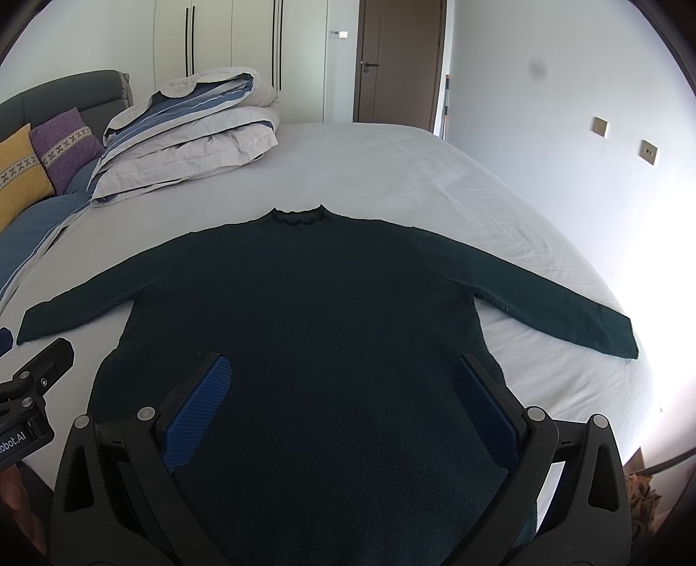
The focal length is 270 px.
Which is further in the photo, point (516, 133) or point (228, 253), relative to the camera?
point (516, 133)

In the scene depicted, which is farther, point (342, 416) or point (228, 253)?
point (228, 253)

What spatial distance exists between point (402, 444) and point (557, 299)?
1.188ft

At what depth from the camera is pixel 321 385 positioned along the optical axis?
10.18 inches

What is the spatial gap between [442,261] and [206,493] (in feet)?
1.417

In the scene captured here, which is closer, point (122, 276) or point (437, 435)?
point (437, 435)

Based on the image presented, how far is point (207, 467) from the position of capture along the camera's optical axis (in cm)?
18.2

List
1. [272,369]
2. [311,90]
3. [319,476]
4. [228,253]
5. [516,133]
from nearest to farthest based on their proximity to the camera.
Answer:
1. [319,476]
2. [272,369]
3. [228,253]
4. [516,133]
5. [311,90]

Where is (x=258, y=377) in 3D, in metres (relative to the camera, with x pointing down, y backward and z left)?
(0.093, -0.259, 0.096)

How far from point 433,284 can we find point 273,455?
295 mm

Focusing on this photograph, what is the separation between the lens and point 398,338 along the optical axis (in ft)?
1.000

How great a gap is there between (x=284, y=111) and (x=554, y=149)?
79.27 inches

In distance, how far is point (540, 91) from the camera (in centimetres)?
99.9

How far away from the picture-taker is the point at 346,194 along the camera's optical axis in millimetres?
599

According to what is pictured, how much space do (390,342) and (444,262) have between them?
184mm

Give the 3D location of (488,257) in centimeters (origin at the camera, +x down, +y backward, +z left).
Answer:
(-5.3, -43.4, -24.3)

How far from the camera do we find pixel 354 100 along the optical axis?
2210mm

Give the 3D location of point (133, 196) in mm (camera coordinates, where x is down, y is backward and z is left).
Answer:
(-295, -630, 698)

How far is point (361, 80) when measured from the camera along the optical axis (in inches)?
80.61

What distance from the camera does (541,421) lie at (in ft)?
0.209

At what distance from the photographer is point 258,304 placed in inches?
13.14

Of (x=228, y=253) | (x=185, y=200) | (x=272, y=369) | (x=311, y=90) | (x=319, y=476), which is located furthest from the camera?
(x=311, y=90)

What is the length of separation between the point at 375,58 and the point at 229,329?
274.9 centimetres
